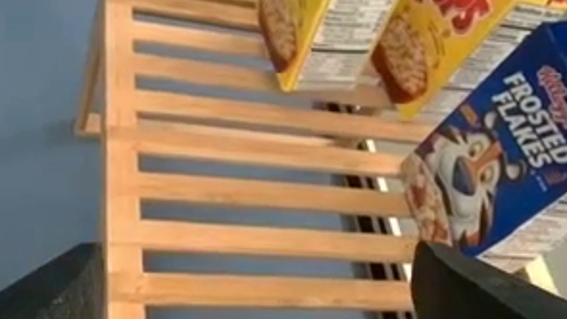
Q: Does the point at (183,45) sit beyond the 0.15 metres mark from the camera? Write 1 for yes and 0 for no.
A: 1
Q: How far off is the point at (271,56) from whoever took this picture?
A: 0.353 metres, roughly.
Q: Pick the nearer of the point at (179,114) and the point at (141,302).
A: The point at (141,302), by the look of it.
